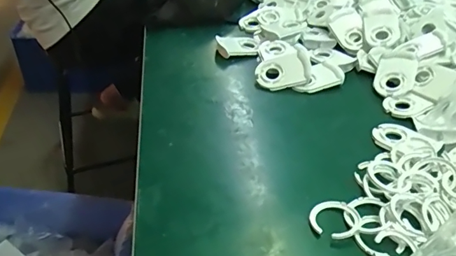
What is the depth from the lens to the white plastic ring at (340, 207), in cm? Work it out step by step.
Edges: (308, 220), (361, 220)
Physical size across the line of sight ≈ 5.5 cm
Apparent size = 361 - 308 = 53 px
Focal length ≈ 440 px
Depth = focal length · physical size / apparent size = 440 · 5.5 / 53 = 45.7 cm
